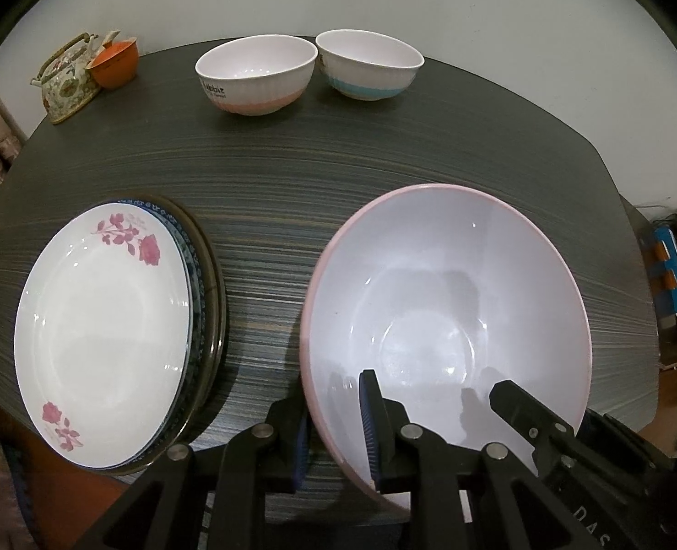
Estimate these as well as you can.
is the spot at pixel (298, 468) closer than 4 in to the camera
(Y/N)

Y

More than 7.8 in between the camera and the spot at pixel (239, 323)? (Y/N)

N

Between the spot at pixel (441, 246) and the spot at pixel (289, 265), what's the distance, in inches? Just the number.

3.6

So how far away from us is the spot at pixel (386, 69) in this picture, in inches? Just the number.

7.5

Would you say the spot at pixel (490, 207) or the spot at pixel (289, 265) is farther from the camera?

spot at pixel (289, 265)

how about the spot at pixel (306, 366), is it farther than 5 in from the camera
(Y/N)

N

